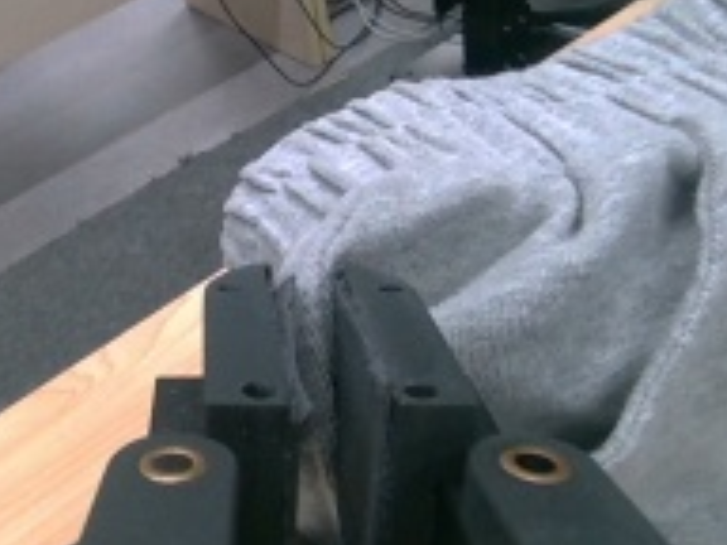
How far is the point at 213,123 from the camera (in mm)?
1688

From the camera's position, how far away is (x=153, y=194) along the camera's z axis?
5.042 feet

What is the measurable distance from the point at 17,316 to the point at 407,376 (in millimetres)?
1396

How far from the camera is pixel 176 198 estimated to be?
1521 millimetres

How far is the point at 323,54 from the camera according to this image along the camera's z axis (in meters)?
1.767

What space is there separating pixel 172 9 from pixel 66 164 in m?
0.654

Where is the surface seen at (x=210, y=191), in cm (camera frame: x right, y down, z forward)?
(-29.2, -15.3, 152.6)

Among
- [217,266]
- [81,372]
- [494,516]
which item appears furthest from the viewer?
[217,266]

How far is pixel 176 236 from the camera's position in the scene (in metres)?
1.442

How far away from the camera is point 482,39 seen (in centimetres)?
159.1

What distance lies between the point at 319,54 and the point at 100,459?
148.4 centimetres

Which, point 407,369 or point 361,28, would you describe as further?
point 361,28

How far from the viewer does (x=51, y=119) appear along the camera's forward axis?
1797mm

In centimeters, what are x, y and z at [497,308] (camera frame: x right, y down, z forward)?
(1.8, 0.5, 11.7)

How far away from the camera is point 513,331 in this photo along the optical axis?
11.7cm

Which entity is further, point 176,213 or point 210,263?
point 176,213

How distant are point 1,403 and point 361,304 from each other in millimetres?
1261
